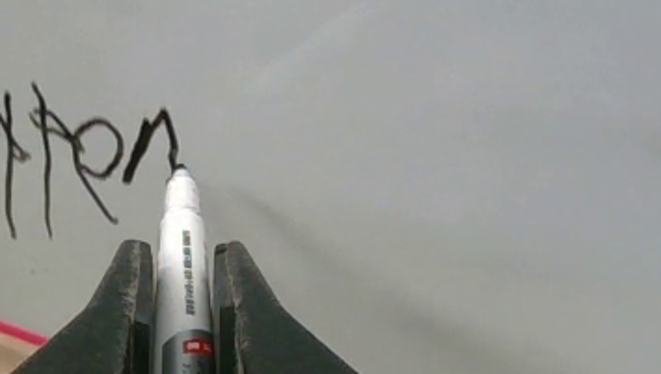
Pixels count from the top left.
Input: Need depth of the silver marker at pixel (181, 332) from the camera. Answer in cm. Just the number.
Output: 10.6
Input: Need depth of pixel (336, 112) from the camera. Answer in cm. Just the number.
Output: 19.8
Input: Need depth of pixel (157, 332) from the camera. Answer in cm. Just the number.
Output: 10.8
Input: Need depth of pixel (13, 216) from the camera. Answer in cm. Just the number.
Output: 26.0
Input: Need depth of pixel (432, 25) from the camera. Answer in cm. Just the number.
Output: 17.9
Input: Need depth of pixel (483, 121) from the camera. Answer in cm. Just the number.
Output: 18.8
